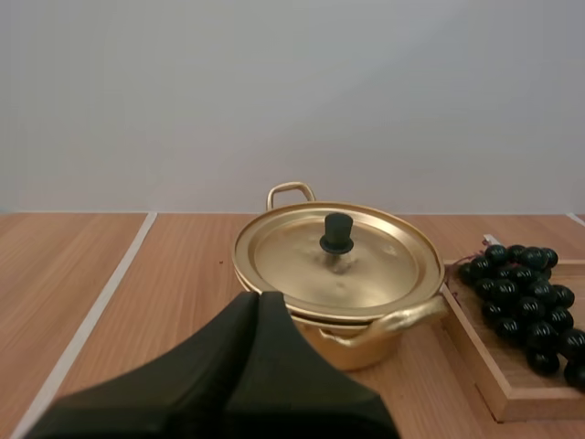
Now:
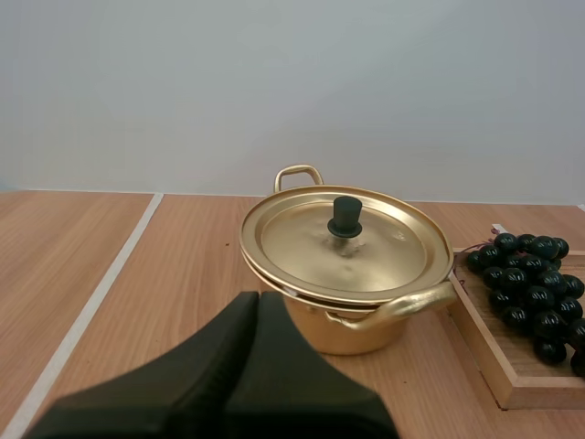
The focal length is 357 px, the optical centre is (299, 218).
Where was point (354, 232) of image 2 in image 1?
[346, 248]
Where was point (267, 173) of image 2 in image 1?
[259, 188]
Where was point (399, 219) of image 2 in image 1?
[391, 234]
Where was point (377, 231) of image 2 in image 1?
[368, 247]
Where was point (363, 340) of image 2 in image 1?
[357, 356]
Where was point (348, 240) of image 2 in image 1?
[340, 256]
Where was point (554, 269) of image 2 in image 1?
[544, 279]
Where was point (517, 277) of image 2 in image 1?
[508, 288]
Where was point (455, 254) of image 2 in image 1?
[447, 267]
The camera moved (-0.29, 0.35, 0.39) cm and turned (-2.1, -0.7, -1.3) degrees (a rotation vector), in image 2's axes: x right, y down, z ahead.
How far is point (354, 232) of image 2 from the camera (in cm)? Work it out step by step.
Same point in image 1: (346, 248)
Lens distortion: small
Corrected for the turn = (346, 248) rotated by (2.1, 0.7, 1.3) degrees = (350, 236)
Disparity in x = 350 − 354 = -4 px, too small to triangulate
Depth ≈ 28.1 cm
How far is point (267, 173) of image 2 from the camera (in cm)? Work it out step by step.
Same point in image 1: (259, 188)
Lens distortion: small
Corrected for the turn = (259, 188) rotated by (2.1, 0.7, 1.3) degrees = (264, 174)
Disparity in x = 264 − 267 = -3 px, too small to triangulate
Depth ≈ 48.3 cm
